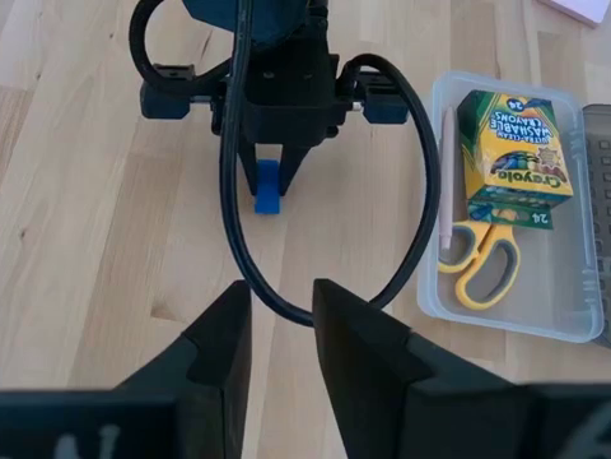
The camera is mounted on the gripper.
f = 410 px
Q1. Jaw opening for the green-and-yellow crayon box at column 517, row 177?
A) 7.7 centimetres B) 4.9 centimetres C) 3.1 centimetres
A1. A

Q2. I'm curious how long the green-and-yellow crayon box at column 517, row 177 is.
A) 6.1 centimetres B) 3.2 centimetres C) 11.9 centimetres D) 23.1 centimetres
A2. C

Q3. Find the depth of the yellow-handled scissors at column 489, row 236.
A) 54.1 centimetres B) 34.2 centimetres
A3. B

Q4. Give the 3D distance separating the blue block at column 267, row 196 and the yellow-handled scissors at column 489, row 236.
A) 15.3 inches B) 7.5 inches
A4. B

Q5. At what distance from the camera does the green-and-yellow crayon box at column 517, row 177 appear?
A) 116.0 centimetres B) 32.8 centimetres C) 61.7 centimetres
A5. B

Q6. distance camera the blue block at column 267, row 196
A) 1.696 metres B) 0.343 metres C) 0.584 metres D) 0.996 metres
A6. B

